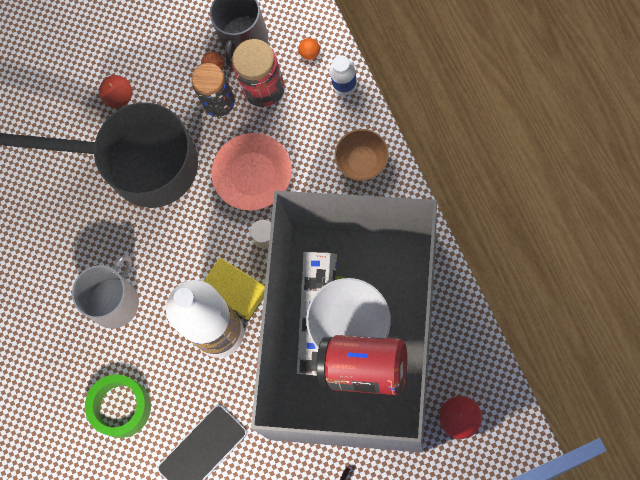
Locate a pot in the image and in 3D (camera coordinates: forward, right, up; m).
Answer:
(134, 153), at (2.183, -0.339, 0.158)

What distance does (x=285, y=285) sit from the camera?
81.78 inches

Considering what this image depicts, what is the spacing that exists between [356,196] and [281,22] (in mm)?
486

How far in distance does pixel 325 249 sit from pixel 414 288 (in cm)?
17.2

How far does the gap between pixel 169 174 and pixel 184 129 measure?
114 millimetres

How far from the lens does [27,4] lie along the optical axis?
2.282 m

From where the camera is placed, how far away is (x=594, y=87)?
299.6 centimetres

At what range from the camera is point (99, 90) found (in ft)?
7.146

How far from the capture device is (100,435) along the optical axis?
81.31 inches

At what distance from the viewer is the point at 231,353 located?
207.6 cm

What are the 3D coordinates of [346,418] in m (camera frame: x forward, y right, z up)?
(2.031, 0.045, -0.304)

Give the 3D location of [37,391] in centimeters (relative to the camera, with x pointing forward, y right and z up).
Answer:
(209.4, -49.6, -26.6)

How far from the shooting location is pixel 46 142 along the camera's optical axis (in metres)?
2.089

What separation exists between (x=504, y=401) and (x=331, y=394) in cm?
29.4

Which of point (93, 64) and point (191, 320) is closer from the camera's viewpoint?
point (191, 320)

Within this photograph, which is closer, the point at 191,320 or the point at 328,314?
the point at 191,320

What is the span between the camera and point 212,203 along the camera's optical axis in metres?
2.150

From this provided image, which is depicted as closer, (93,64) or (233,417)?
(233,417)

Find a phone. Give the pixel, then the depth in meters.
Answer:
(203, 447), 2.036 meters
